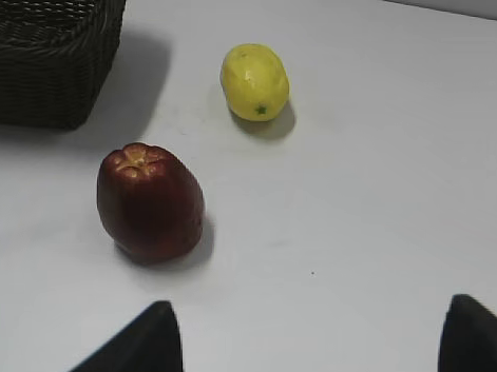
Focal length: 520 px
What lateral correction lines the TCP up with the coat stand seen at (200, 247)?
not in this picture

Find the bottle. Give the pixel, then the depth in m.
no bottle visible

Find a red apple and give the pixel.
(150, 203)

